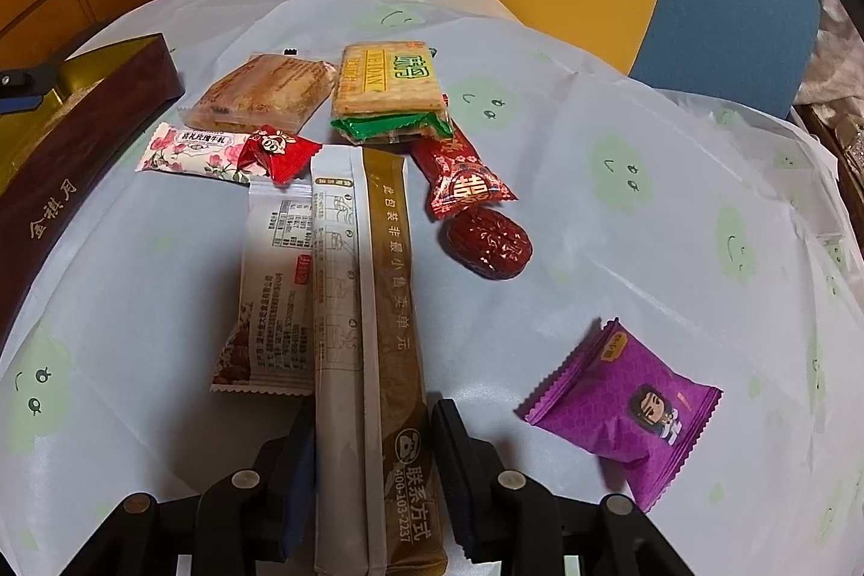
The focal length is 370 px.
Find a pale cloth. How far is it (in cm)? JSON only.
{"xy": [655, 161], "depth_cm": 17.4}
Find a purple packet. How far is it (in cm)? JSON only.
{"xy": [619, 407], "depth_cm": 10.0}
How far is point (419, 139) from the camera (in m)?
0.154
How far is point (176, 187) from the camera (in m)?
0.165
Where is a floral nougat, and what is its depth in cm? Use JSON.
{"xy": [186, 148], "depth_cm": 15.7}
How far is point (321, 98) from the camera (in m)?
0.185
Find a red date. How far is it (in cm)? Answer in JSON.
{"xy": [487, 239], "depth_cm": 13.2}
